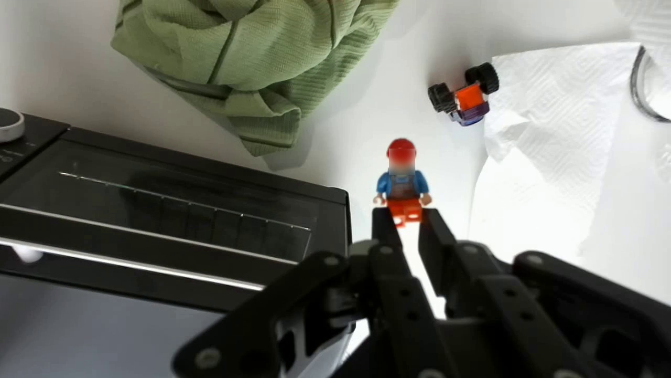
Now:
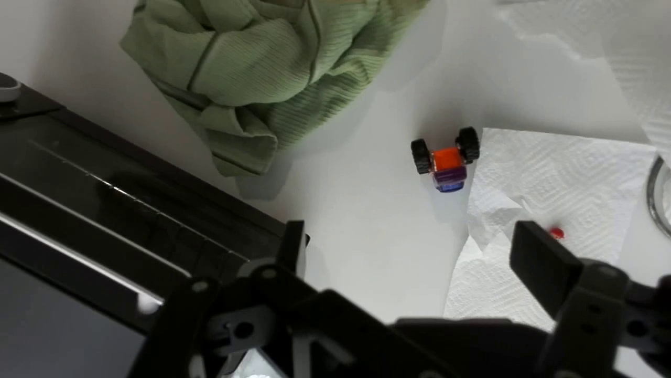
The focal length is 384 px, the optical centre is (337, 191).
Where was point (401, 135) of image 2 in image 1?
[414, 78]
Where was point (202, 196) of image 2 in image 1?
[243, 181]
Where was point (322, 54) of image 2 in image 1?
[340, 21]
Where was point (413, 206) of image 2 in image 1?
[433, 140]
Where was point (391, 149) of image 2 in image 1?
[406, 94]
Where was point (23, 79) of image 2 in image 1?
[4, 104]
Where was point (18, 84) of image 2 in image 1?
[20, 117]
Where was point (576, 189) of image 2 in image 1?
[574, 94]
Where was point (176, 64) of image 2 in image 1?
[194, 62]
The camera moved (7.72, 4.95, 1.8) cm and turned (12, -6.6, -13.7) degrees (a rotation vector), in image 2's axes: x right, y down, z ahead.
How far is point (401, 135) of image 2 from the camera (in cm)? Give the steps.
In image 1: (414, 78)
Lens distortion: small
Without the rotation = (414, 78) rotated by (-12, 6.6, 13.7) degrees = (473, 185)
Disparity in x = 473 - 401 = 72 px
Pixels from centre = 473 - 337 = 136 px
Depth = (focal length * move right - pixels from centre * move ahead) / disparity = (384 * 7.72 - 136 * 1.8) / 72 = (2964.48 - 244.8) / 72 = 2719.68 / 72 = 37.8 cm
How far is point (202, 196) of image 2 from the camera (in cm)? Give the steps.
In image 1: (243, 181)
Lens distortion: small
Without the rotation = (243, 181) rotated by (-12, 6.6, 13.7) degrees = (283, 244)
Disparity in x = 283 - 202 = 81 px
Pixels from centre = 283 - 337 = -54 px
Depth = (focal length * move right - pixels from centre * move ahead) / disparity = (384 * 7.72 - (-54) * 1.8) / 81 = (2964.48 - (-97.2)) / 81 = 3061.68 / 81 = 37.8 cm
